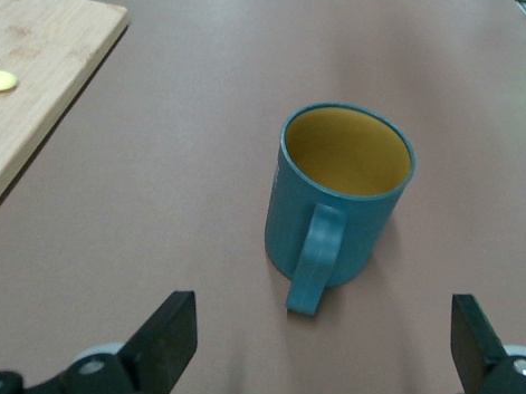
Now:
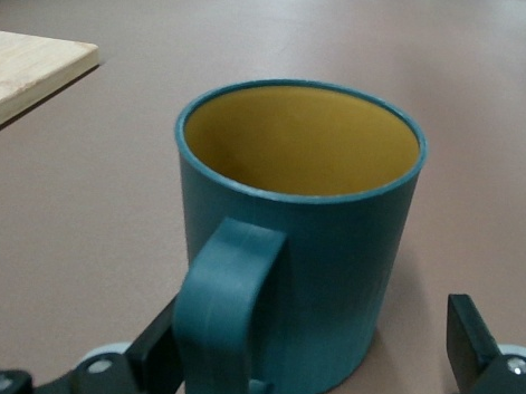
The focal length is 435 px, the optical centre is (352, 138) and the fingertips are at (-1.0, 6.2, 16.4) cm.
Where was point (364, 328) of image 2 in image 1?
[366, 252]
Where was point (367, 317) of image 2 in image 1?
[373, 247]
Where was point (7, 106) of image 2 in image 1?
[80, 78]
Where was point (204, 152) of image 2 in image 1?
[294, 156]
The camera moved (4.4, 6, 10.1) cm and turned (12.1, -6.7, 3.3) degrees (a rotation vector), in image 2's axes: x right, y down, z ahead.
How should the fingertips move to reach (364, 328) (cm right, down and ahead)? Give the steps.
Same point in image 1: (366, 252)
Lens distortion: small
With the camera's turn undone = (366, 252) rotated by (-12.1, 6.7, -3.3) degrees = (431, 357)
Disparity in x = 431 − 364 = 67 px
Pixels from centre = 431 − 352 = 79 px
Depth = (focal length × move right − pixels from centre × move ahead) / disparity = (435 × 4.4 − 79 × 10.1) / 67 = (1914 − 797.9) / 67 = 1116.1 / 67 = 16.7 cm
Right of the camera = (x − centre x) × depth / focal length = (364 − 352) × 16.7 / 435 = 0.5 cm
Down from the camera = (y − centre y) × depth / focal length = (328 − 138) × 16.7 / 435 = 7.3 cm
From the fingertips = (right, down, depth) − fingertips = (0.5, 7.3, 16.7) − (-1.0, 6.2, 16.4) = (1.5, 1.1, 0.3) cm
Between the fingers? maybe
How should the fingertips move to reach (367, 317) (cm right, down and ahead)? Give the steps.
Same point in image 1: (373, 247)
Lens distortion: small
With the camera's turn undone = (373, 247) rotated by (-12.1, 6.7, -3.3) degrees = (438, 351)
Disparity in x = 438 − 367 = 71 px
Pixels from centre = 438 − 352 = 86 px
Depth = (focal length × move right − pixels from centre × move ahead) / disparity = (435 × 4.4 − 86 × 10.1) / 71 = (1914 − 868.6) / 71 = 1045.4 / 71 = 14.7 cm
Right of the camera = (x − centre x) × depth / focal length = (367 − 352) × 14.7 / 435 = 0.5 cm
Down from the camera = (y − centre y) × depth / focal length = (317 − 138) × 14.7 / 435 = 6.0 cm
From the fingertips = (right, down, depth) − fingertips = (0.5, 6.0, 14.7) − (-1.0, 6.2, 16.4) = (1.5, -0.2, -1.7) cm
Between the fingers? yes
